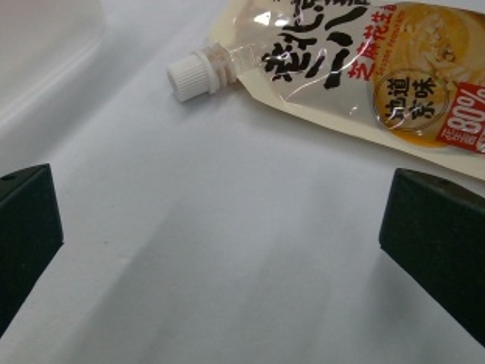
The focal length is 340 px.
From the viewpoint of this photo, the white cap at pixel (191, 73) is fifteen centimetres away.
